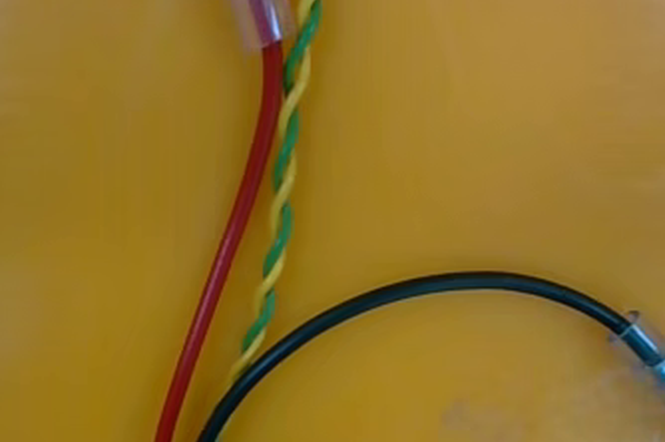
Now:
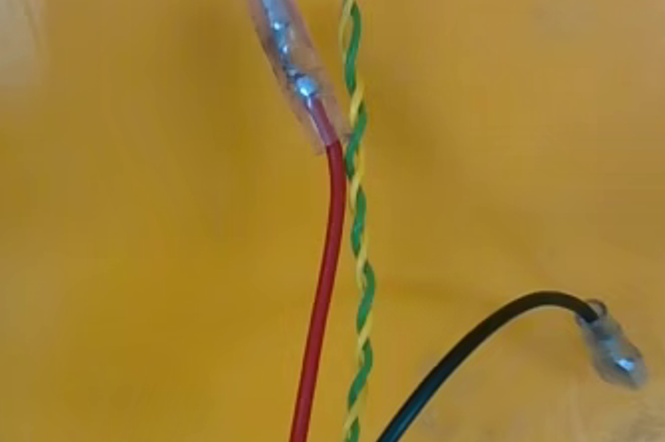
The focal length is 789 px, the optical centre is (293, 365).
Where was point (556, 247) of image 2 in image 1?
[644, 255]
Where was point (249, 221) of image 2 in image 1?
[215, 209]
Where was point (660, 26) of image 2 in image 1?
out of view
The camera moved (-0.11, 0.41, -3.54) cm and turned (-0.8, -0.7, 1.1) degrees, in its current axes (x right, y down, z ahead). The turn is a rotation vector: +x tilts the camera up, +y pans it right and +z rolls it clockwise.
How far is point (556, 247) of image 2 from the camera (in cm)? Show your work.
Match in image 1: (644, 255)
Lens distortion: small
Corrected for the turn = (644, 255) rotated by (0.8, 0.7, -1.1) degrees = (654, 236)
Parallax in x = 654 − 556 = 98 px
Pixels from centre = 654 − 293 = 361 px
Depth = (focal length × move right − pixels from centre × move ahead) ÷ parallax = (789 × (-0.11) − 361 × (-3.54)) ÷ 98 = (-86.79 − (-1277.94)) ÷ 98 = 1191.15 ÷ 98 = 12.2 cm
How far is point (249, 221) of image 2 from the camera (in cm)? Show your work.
Match in image 1: (215, 209)
Lens distortion: small
Corrected for the turn = (215, 209) rotated by (0.8, 0.7, -1.1) degrees = (221, 199)
Parallax in x = 221 − 249 = -28 px
Pixels from centre = 221 − 293 = -72 px
Depth = (focal length × move right − pixels from centre × move ahead) ÷ parallax = (789 × (-0.11) − (-72) × (-3.54)) ÷ (-28) = (-86.79 − 254.88) ÷ (-28) = -341.67 ÷ (-28) = 12.2 cm
